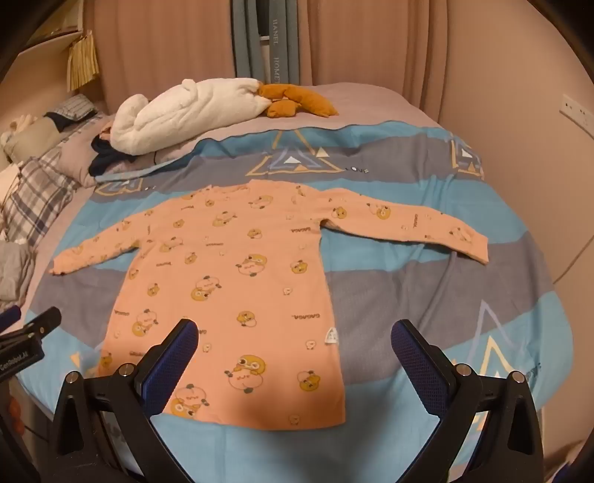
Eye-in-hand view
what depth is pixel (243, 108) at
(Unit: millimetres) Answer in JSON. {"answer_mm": 619}
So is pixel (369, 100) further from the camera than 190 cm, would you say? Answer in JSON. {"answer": false}
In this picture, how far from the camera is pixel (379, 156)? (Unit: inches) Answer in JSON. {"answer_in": 21.3}
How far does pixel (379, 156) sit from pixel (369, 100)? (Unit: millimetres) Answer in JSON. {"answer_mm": 501}
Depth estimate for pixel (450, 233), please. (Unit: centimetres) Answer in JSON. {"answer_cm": 34.9}
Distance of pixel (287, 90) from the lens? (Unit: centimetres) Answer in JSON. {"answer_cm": 64.5}
